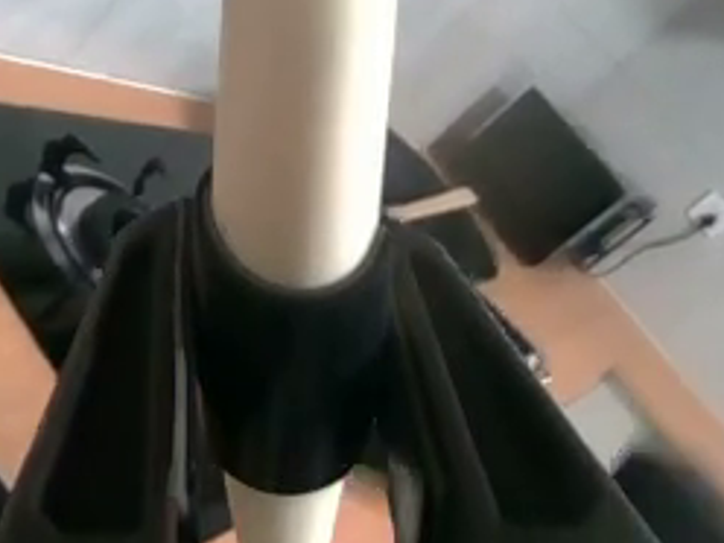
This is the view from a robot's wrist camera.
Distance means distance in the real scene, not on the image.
est. distance point x=471, y=39 to point x=634, y=1:
0.49 m
point x=576, y=103–point x=702, y=77 distance:
0.26 m
camera depth of point x=471, y=39:
1.50 m
point x=634, y=1 camera distance:
1.83 m
point x=197, y=59 range from camera:
1.10 m
depth to point x=617, y=33:
1.91 m
